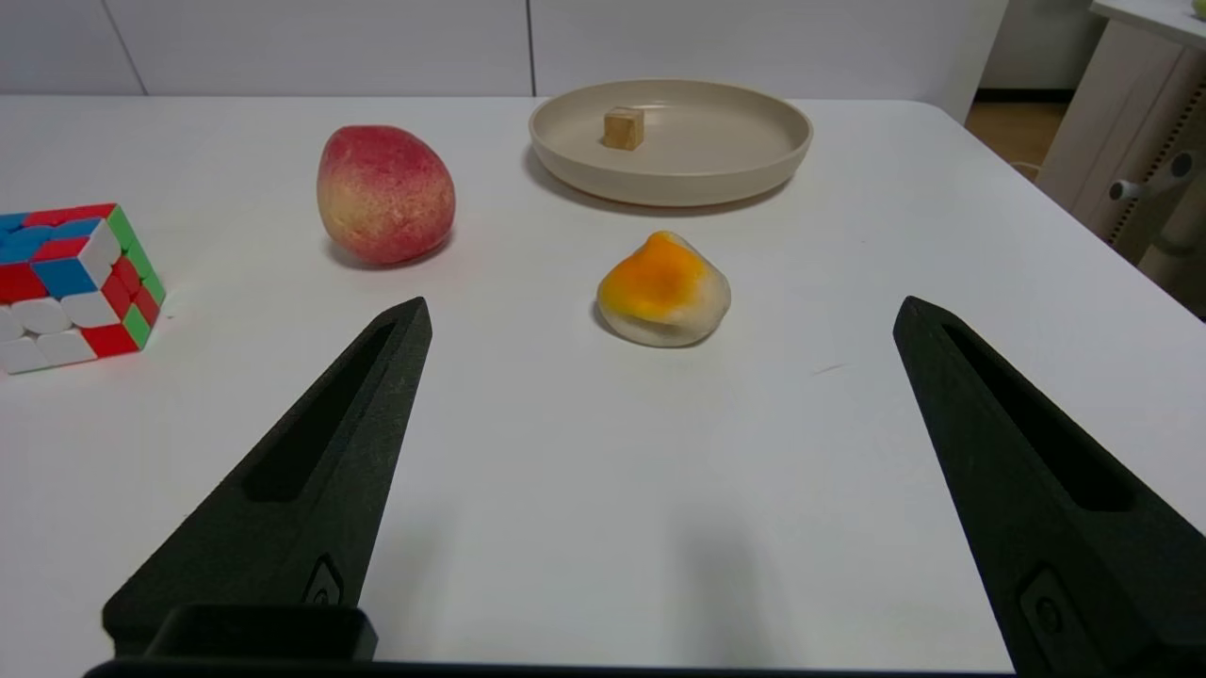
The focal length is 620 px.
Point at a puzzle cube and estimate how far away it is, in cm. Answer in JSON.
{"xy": [81, 288], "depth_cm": 27.1}
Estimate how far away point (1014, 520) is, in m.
0.086
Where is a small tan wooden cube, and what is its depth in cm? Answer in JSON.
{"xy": [626, 119], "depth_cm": 47.5}
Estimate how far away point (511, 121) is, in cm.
55.0
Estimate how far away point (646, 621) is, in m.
0.196
